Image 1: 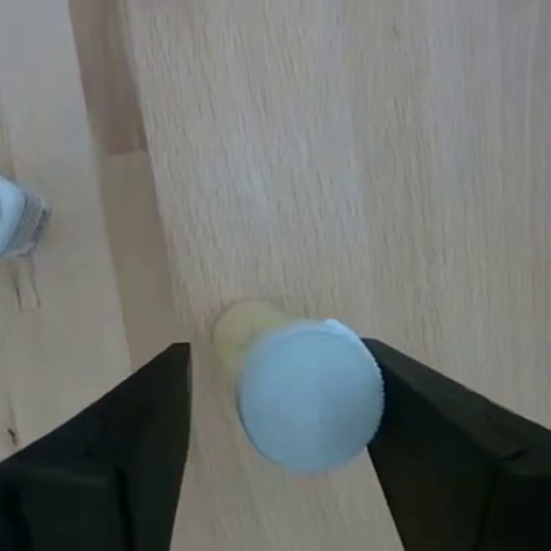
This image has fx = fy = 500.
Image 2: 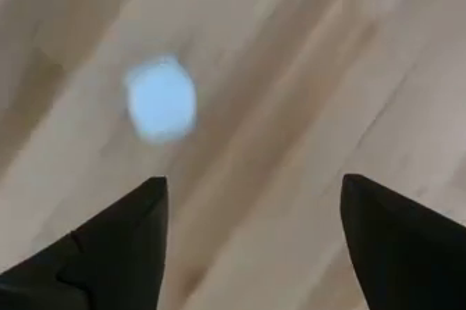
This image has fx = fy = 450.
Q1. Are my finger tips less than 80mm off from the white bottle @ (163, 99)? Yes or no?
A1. No

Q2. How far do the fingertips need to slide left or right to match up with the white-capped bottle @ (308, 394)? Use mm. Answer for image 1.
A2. Right: 3mm

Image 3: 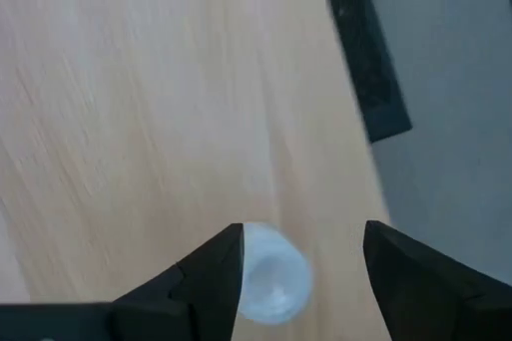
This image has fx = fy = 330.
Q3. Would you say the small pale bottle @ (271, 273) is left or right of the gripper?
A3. Left

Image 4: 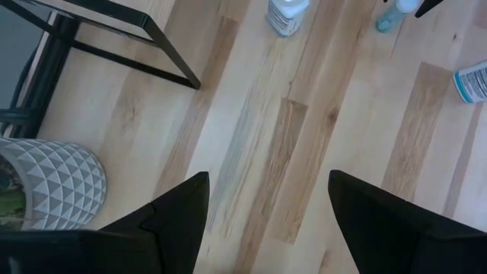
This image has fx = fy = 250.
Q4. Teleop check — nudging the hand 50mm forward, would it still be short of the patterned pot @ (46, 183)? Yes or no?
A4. Yes

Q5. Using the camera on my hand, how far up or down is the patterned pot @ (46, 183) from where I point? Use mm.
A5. Down: 68mm

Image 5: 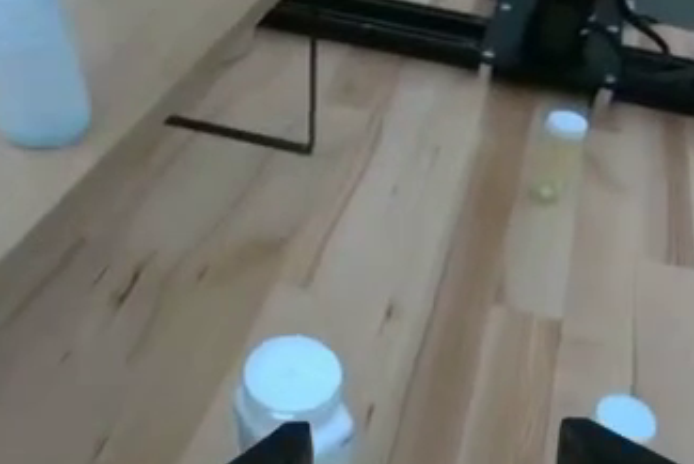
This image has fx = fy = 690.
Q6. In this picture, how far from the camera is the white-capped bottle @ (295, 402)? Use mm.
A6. 266mm

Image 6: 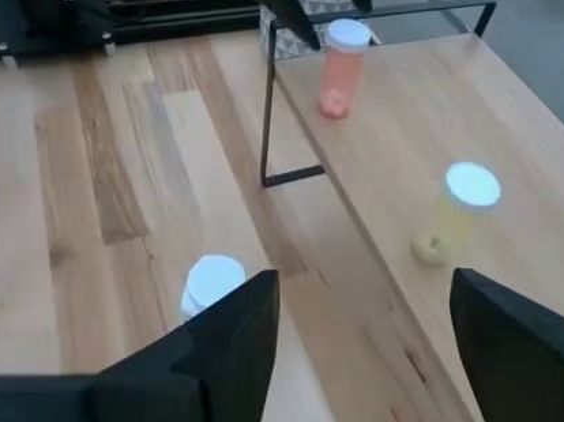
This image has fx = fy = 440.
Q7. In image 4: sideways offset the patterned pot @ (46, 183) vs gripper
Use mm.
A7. Left: 210mm

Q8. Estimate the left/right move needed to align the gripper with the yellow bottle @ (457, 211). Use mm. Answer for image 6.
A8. Right: 50mm

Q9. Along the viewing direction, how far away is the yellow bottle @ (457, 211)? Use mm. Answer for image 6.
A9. 216mm

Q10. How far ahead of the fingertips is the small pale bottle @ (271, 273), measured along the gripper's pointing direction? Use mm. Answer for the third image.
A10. 53mm

